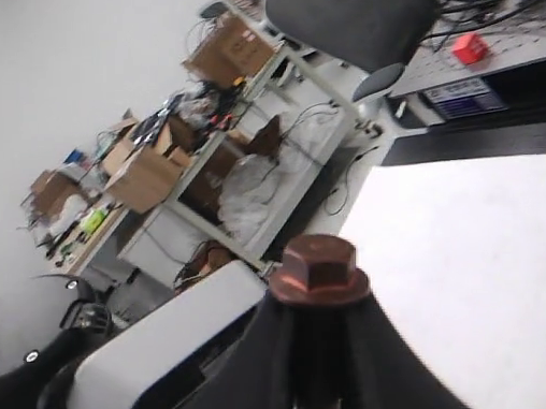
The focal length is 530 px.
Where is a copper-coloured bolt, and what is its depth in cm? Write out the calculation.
Location: (318, 274)
Edge pixels: (319, 235), (319, 305)
Apparent size = 305 - 235 = 70 px
Actual size ≈ 1.4 cm
Distance from the camera = focal length · actual size / apparent size = 530 · 1.4 / 70 = 10.6 cm
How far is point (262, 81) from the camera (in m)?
2.563
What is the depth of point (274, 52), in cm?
258.8
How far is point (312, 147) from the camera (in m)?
2.699
